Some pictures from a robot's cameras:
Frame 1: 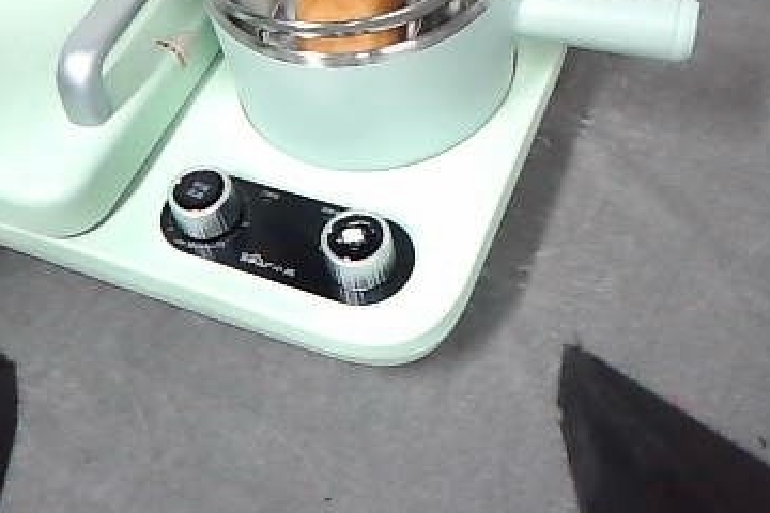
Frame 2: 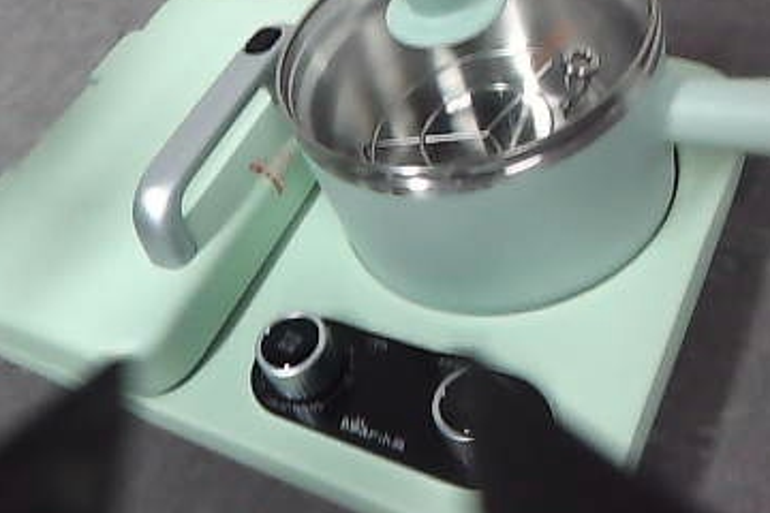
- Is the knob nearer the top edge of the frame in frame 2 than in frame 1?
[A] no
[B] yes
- A
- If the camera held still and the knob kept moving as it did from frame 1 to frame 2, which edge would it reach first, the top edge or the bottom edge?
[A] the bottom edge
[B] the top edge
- A
